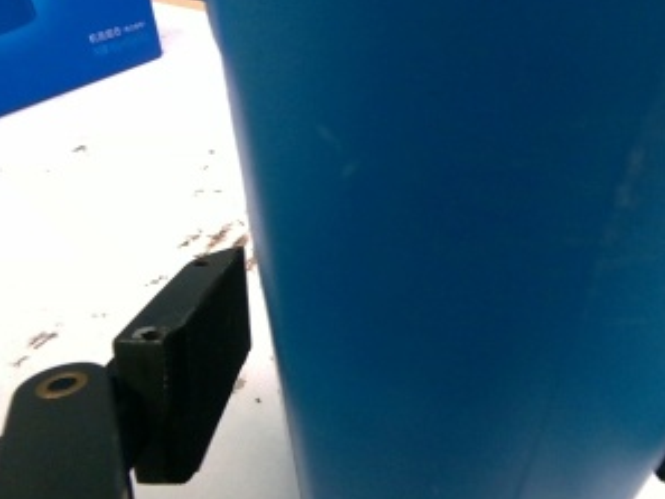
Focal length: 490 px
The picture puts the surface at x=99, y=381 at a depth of 2.6 inches.
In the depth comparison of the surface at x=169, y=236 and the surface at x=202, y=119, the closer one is the surface at x=169, y=236.
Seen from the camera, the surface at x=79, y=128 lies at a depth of 11.9 inches.
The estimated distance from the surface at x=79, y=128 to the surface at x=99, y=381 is 11.1 inches.
